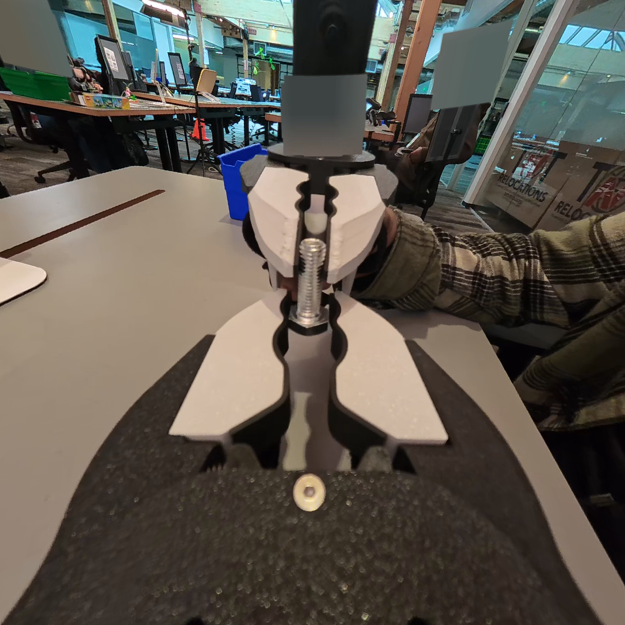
If you stretched a string from the surface at (548, 172) straight to the surface at (257, 448), how long would it be? -> 4.032 metres
If I'm looking through this camera, how far away is the surface at (486, 179)? -> 3.618 metres
From this vantage point, how far off is the surface at (131, 201)? -> 0.500 metres
